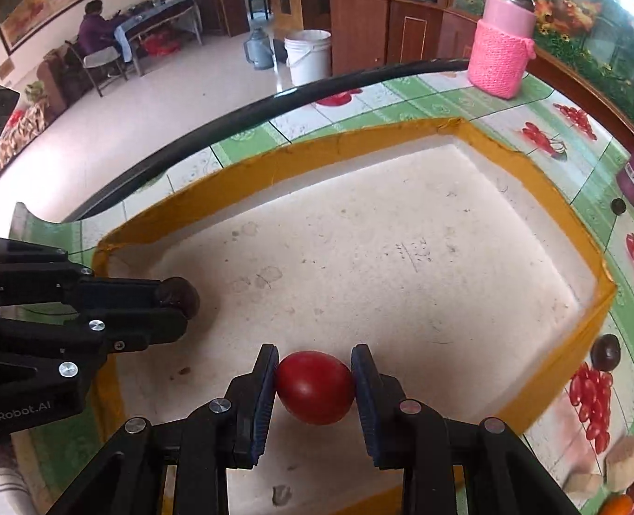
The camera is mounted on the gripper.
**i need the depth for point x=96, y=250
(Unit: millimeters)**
138 mm.

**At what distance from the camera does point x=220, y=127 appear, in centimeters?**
23.9 cm.

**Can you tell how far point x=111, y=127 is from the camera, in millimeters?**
1737 mm.

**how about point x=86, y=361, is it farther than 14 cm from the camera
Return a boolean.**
False

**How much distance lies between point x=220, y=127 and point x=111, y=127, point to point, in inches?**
94.6 in.

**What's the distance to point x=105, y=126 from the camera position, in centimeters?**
177.6 cm.

